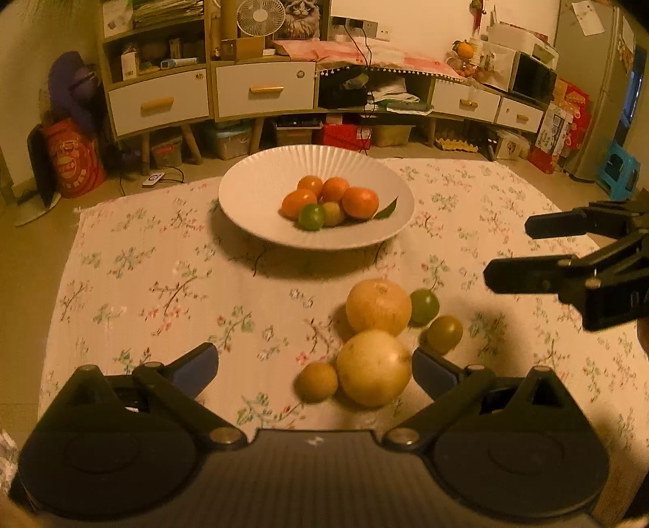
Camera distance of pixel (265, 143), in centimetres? Approximately 118.7 centimetres
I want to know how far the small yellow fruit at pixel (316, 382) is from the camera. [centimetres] Approximately 18.6 centimetres
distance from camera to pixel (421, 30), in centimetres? Approximately 107.5 centimetres
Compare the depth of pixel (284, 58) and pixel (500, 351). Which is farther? Pixel (284, 58)
